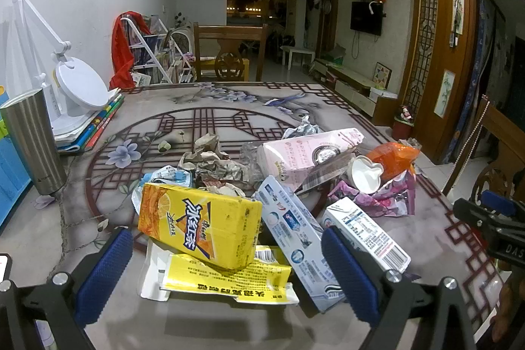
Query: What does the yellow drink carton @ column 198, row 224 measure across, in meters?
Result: 0.059 m
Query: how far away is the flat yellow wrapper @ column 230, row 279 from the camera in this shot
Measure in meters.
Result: 0.184 m
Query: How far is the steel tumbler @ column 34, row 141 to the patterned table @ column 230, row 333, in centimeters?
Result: 36.9 cm
